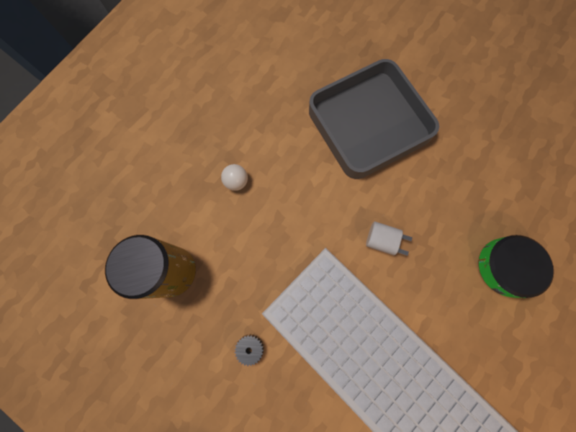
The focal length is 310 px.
Q1. For this image, determine the depth of point (518,239). I need it in m.
A1. 0.426 metres

Q2. Depth check: is point (12,189) in front of the gear near (246,354) from the camera's point of view?
A2. no

Q3. Camera-to-tray near (371,118) range, in m?
A3. 0.509 metres

Q4. The tray near (371,118) is how far from the charger near (387,239), in m?
A4. 0.206 metres

Q5. How far apart, point to point, are the gear near (246,354) and the ball near (234,177), in m?
A5. 0.246 metres

